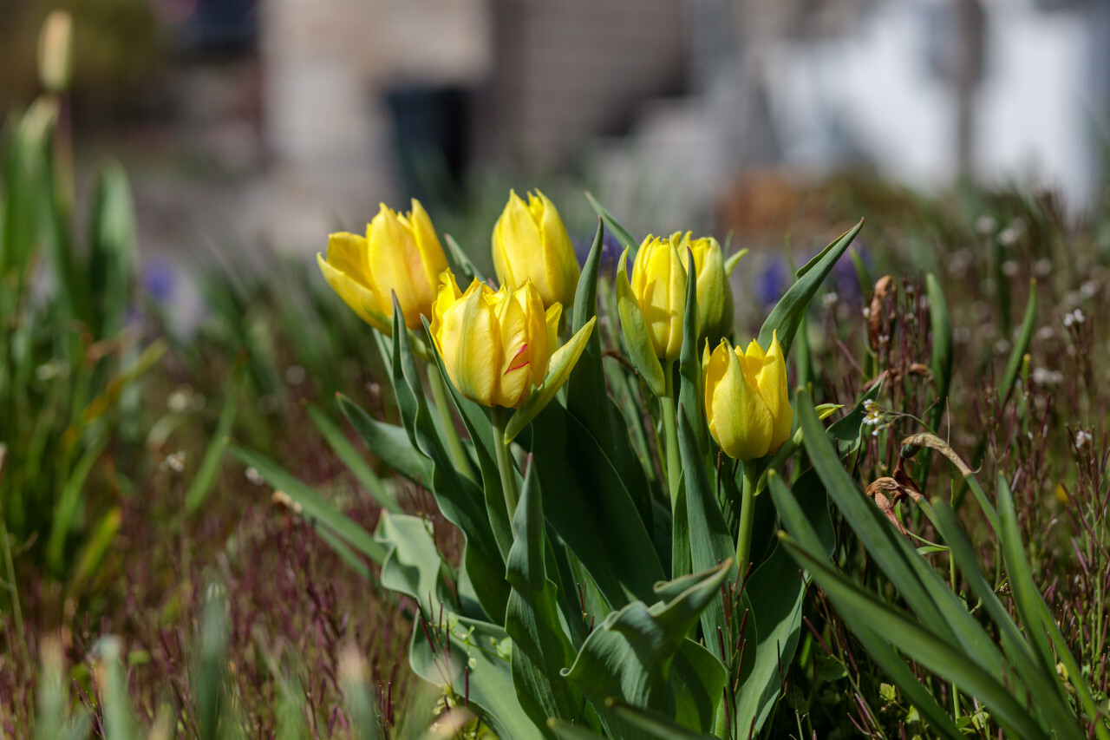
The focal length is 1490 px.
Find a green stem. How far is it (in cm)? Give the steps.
Pixel: (670, 429)
Edges: (667, 363), (673, 505)
Span in pixels = √((673 - 667)² + (505 - 363)²) = 142 px
Physical span ≈ 6.7 cm
Depth = focal length · physical span / span in pixels = 1490 · 6.7 / 142 = 70.3 cm
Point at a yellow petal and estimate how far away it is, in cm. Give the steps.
Pixel: (472, 344)
Edges: (471, 284), (476, 402)
Span in pixels = √((476 - 471)² + (402 - 284)²) = 118 px
Physical span ≈ 5.1 cm
Depth = focal length · physical span / span in pixels = 1490 · 5.1 / 118 = 64.4 cm
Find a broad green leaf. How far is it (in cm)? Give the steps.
Pixel: (447, 478)
Edges: (395, 296), (503, 618)
Span in pixels = √((503 - 395)² + (618 - 296)²) = 340 px
Physical span ≈ 16.6 cm
Depth = focal length · physical span / span in pixels = 1490 · 16.6 / 340 = 72.7 cm
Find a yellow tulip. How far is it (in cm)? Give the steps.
Pixel: (494, 339)
Edges: (440, 282), (538, 386)
Span in pixels = √((538 - 440)² + (386 - 282)²) = 143 px
Physical span ≈ 6.1 cm
Depth = focal length · physical span / span in pixels = 1490 · 6.1 / 143 = 63.6 cm
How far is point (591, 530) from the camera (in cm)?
71.2
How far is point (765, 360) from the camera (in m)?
0.656
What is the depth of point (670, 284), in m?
0.678
